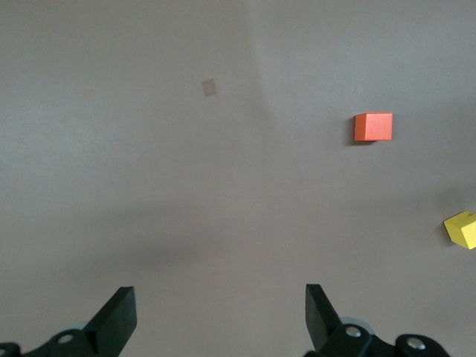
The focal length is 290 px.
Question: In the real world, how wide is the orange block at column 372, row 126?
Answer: About 6.2 centimetres

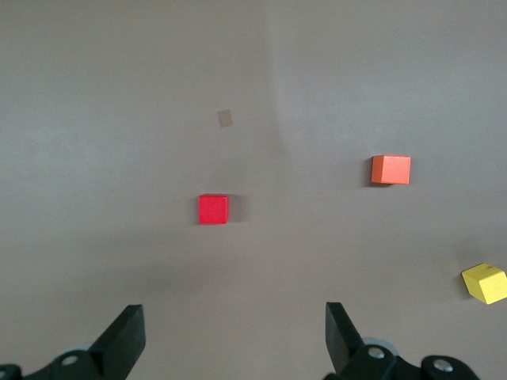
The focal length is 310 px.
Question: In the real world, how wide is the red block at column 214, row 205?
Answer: About 5.0 centimetres

